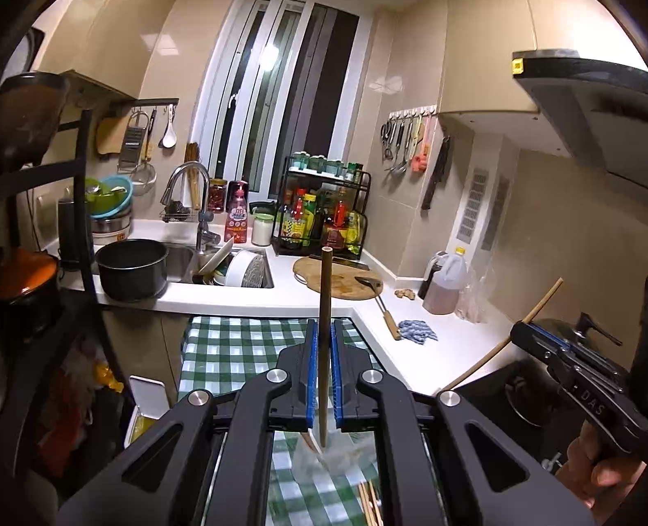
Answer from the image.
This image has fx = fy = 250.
Input: Compute the depth of pixel (241, 124) in camera coordinates. (Unit: meters) Roughly is fine.
Output: 1.06
Input: Of pixel (414, 368) and pixel (142, 101), which has the smaller depth?
Output: pixel (414, 368)
Input: I need the actual distance from pixel (241, 124) to pixel (413, 60), not the on-screen one. (Unit: meters) Roughly is fine.
Output: 0.87
Input: Camera-to-pixel (249, 184) range? (Unit: meters) Roughly is fine.
Output: 1.19
Input: What's the depth to pixel (181, 258)? (Unit: meters) Roughly is fine.
Output: 0.88
